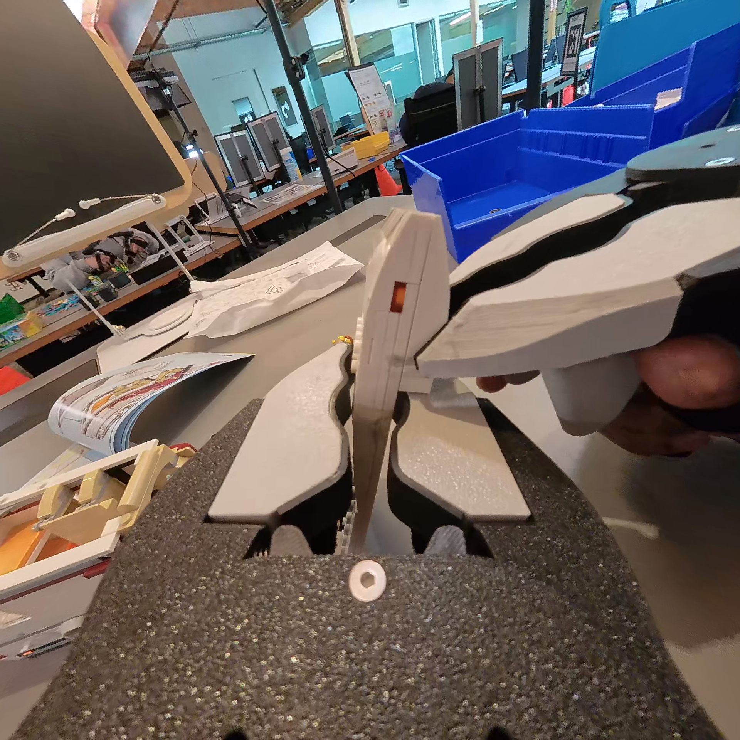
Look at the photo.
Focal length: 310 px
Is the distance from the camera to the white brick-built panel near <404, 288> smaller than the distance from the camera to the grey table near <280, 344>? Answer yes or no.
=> Yes.
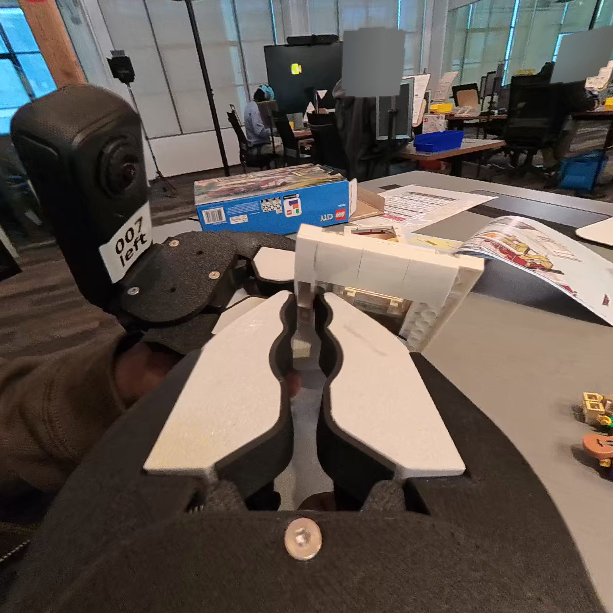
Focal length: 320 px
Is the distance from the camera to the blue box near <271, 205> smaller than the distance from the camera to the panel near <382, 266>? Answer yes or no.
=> No.
